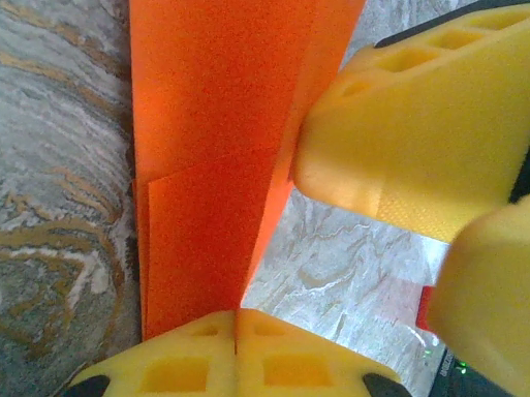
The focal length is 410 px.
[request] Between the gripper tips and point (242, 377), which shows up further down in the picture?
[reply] Point (242, 377).
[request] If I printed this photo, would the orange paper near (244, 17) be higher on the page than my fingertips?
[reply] Yes.
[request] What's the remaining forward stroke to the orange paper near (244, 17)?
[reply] 0.014m.
